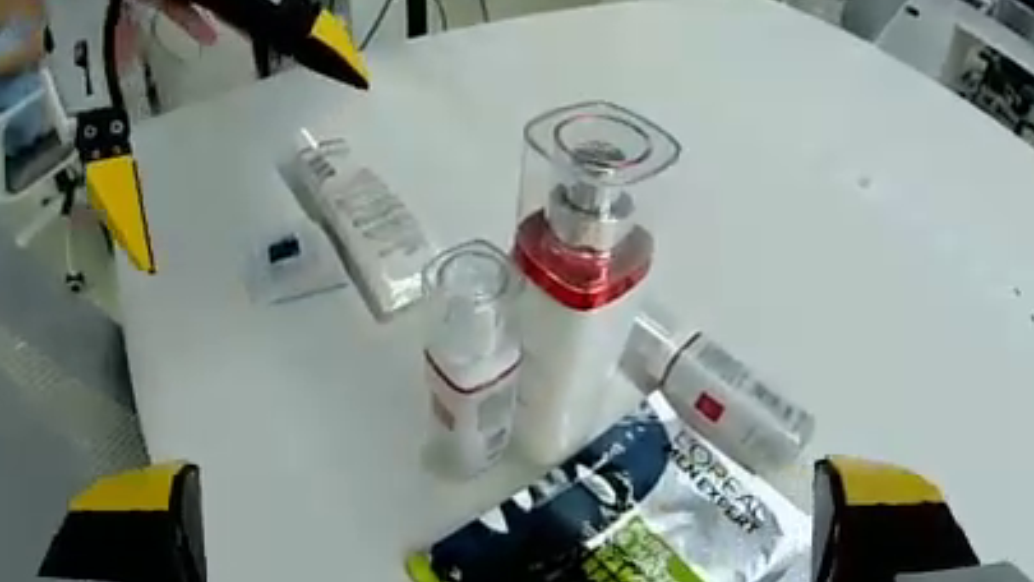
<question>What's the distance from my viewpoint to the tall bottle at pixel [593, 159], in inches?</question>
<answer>5.6</answer>
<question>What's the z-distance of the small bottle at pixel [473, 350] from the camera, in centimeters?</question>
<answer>17.3</answer>
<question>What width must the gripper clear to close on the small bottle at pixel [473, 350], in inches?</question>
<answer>1.3</answer>
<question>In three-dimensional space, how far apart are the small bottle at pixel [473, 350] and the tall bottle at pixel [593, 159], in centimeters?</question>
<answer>7.4</answer>
